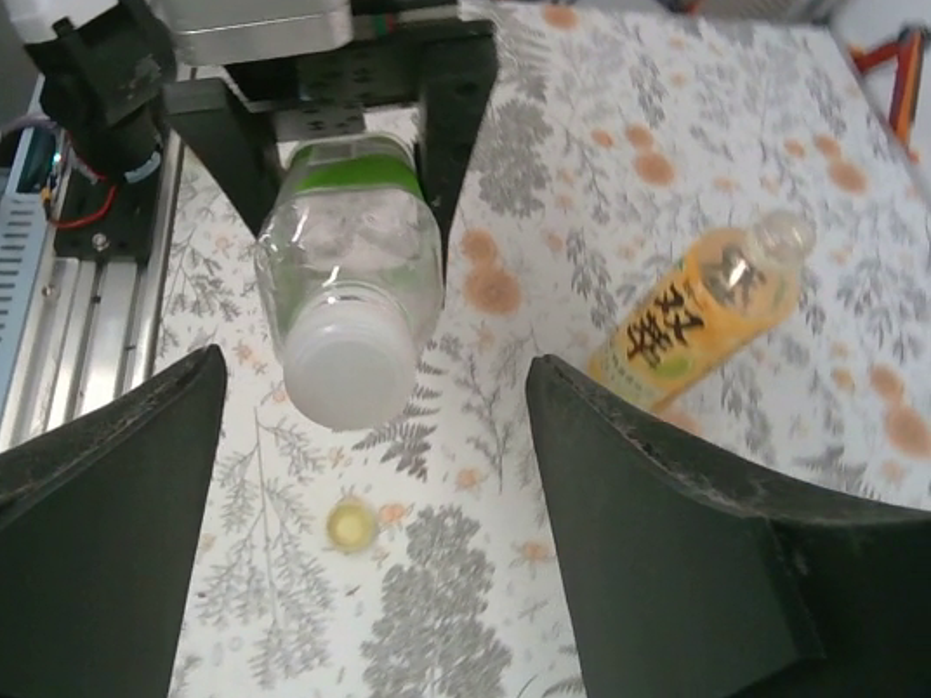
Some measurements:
[INFO] nearest pick (the slim bottle at pixel x=732, y=287, the white cap at pixel x=349, y=353): The white cap
[INFO] width of the white cap at pixel x=349, y=353: 0.032 meters
